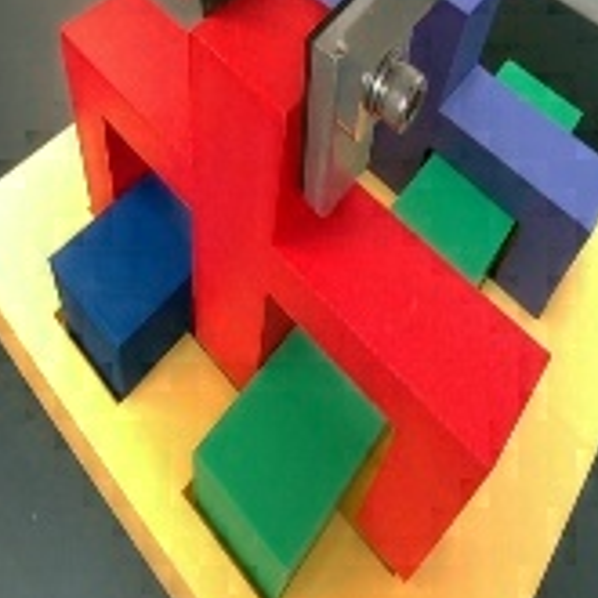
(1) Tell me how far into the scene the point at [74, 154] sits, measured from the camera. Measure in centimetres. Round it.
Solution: 24
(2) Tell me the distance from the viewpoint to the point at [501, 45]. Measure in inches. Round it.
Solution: 14
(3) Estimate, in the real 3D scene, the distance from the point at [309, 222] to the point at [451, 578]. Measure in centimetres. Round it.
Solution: 10
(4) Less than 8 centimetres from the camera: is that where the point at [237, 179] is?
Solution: nope
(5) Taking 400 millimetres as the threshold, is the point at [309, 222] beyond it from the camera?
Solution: nope
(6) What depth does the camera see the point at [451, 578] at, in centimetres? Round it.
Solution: 19
